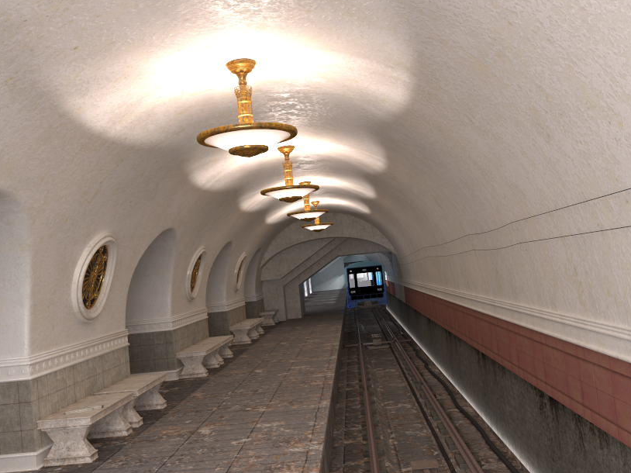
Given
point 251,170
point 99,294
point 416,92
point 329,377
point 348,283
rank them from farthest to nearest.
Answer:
point 348,283
point 251,170
point 329,377
point 99,294
point 416,92

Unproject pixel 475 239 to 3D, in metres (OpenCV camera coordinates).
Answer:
(2.30, 0.05, 9.86)

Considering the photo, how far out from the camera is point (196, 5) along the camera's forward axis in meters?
5.36

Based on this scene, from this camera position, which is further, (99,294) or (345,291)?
(345,291)

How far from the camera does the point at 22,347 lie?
24.9ft

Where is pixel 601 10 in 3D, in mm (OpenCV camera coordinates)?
(1391, -1100, 3337)

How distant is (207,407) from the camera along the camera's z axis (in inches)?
402

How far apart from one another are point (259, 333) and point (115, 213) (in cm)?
1366

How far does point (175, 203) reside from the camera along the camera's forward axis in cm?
1146

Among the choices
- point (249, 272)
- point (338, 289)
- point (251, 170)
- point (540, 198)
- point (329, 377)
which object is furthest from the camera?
point (338, 289)

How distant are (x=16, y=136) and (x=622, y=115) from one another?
4.76 m

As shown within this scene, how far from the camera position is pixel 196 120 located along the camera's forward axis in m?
8.57

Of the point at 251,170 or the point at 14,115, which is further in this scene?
the point at 251,170

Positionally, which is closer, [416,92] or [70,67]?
[70,67]

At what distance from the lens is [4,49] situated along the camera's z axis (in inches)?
190

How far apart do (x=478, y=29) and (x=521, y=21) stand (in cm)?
51

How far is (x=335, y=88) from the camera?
25.3ft

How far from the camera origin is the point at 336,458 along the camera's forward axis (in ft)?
34.5

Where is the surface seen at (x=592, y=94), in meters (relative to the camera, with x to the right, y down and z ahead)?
(1.63, -0.83, 4.04)

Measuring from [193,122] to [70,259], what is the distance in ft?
7.40

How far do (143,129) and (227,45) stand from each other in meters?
1.96

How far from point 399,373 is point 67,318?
467 inches

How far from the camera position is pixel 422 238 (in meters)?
15.8
